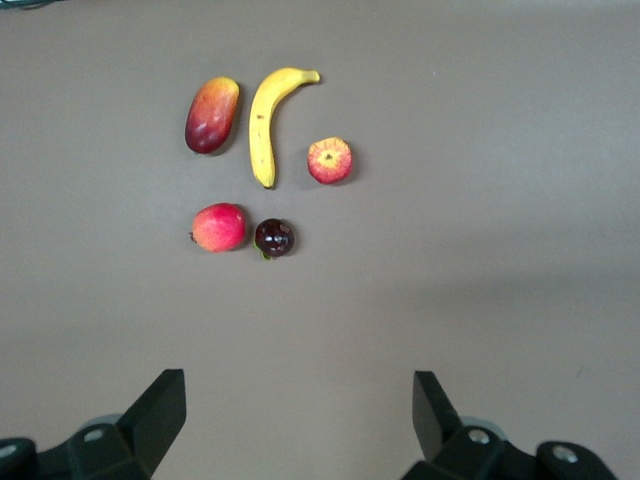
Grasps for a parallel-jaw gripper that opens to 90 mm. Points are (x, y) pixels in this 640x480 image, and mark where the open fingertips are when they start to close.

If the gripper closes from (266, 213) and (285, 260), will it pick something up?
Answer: Yes

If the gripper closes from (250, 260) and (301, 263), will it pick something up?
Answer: No

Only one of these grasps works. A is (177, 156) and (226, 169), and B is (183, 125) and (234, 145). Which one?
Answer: B

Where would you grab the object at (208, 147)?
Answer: [[192, 98], [242, 113]]

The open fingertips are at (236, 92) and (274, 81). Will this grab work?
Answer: No

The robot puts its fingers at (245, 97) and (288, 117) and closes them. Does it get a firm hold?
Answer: Yes

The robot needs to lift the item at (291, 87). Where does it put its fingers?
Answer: [[248, 113], [280, 127]]

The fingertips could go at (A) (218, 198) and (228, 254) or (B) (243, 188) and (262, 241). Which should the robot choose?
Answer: A

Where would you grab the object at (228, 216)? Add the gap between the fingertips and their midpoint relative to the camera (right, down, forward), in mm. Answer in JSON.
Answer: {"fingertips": [[216, 198], [225, 255]], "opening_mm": 90, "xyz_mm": [-160, -26, 604]}

